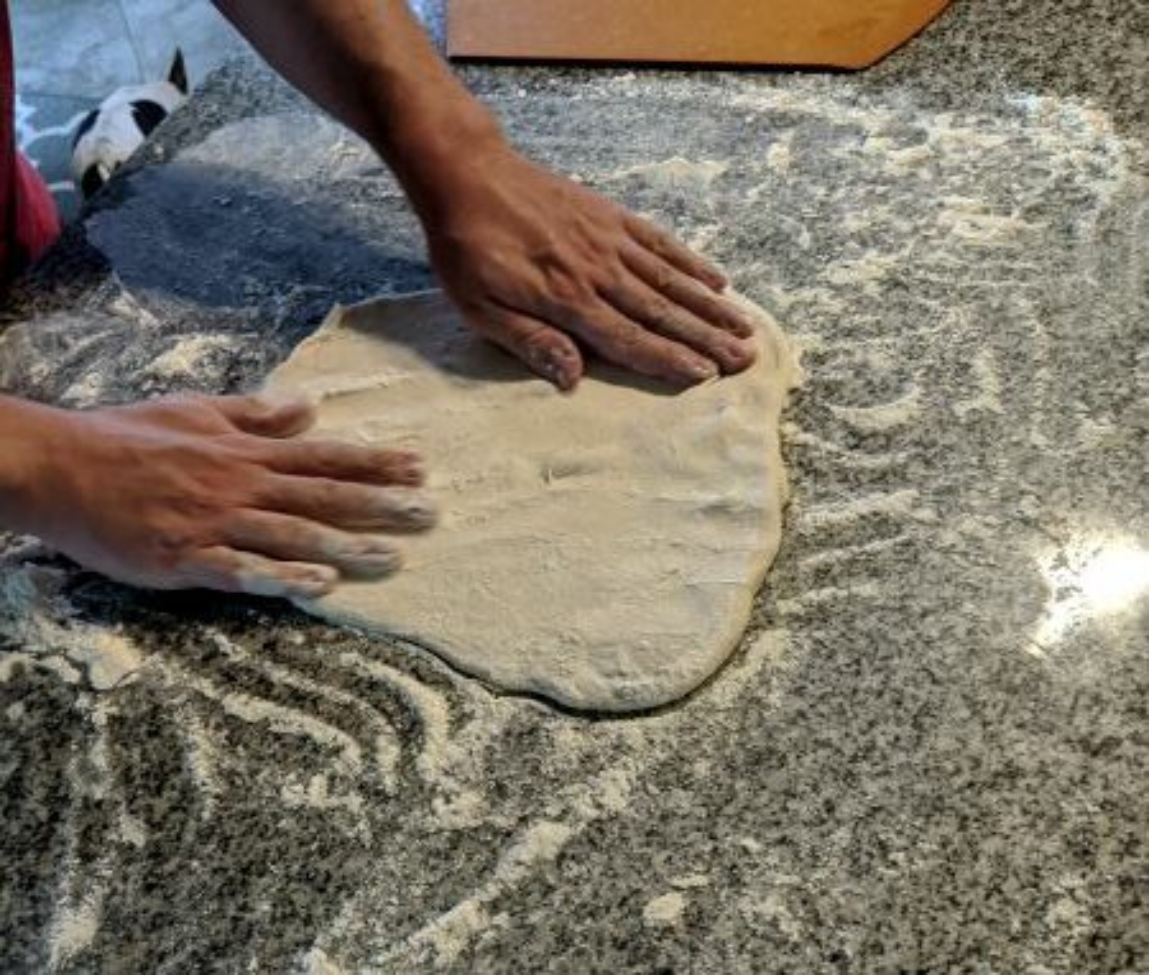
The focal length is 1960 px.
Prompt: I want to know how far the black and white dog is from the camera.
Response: The range from the camera to the black and white dog is 2.60 m.

